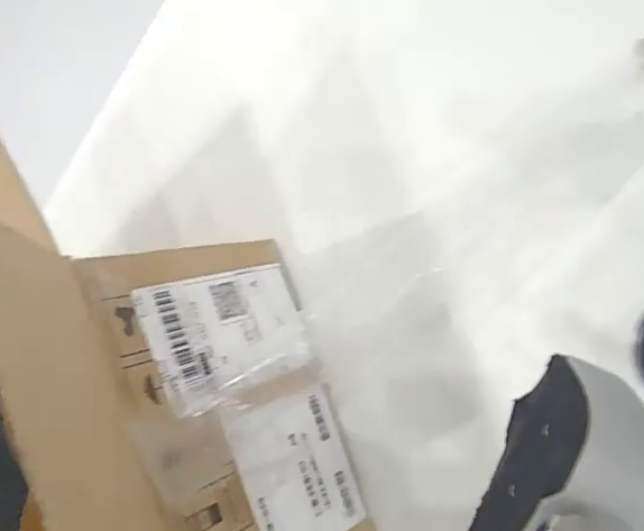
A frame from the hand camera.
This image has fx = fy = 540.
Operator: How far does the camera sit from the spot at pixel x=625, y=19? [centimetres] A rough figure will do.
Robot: That's 26 cm.
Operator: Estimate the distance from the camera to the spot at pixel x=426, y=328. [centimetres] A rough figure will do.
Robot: Depth: 34 cm.
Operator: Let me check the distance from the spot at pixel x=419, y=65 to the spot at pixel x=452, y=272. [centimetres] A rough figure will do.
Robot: Close to 12 cm.
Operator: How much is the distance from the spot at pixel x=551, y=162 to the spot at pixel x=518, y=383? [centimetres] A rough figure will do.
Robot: Estimated: 12 cm.
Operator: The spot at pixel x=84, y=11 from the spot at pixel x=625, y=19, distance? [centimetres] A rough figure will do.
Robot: Around 180 cm.
